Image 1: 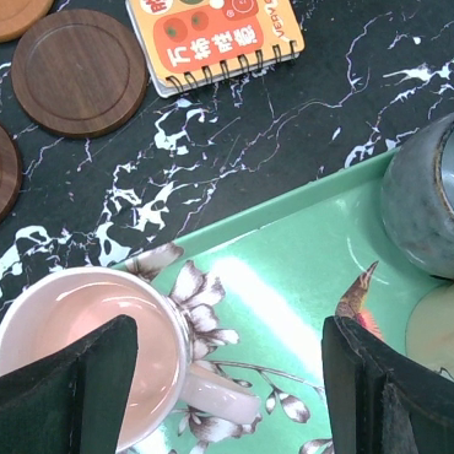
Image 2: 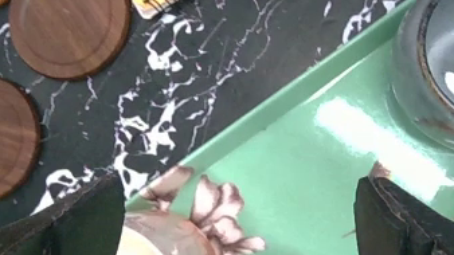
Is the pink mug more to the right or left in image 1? left
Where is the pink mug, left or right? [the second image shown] left
